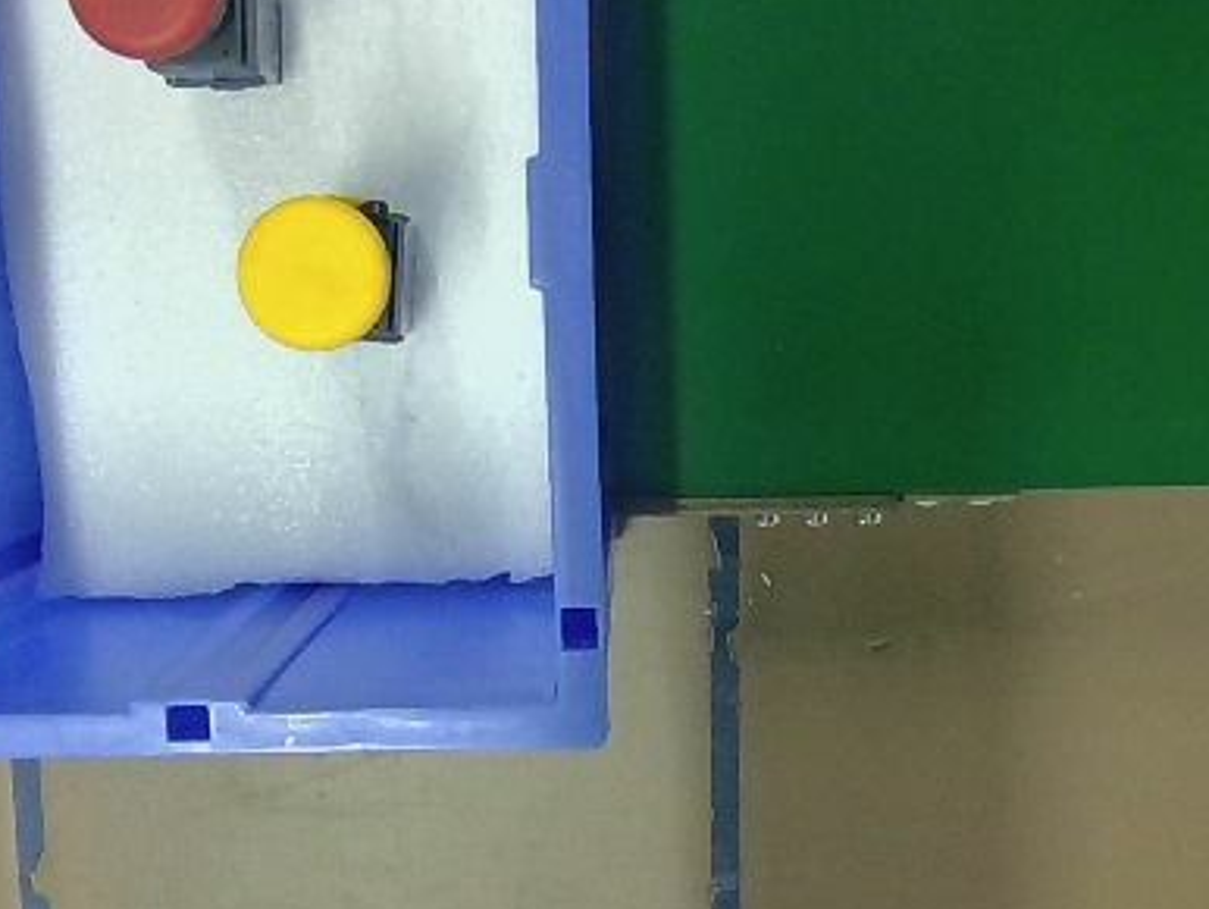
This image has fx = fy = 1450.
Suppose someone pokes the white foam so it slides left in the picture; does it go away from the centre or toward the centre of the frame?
away from the centre
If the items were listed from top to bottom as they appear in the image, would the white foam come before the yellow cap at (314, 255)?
no
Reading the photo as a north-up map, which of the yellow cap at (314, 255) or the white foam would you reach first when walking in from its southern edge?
the white foam
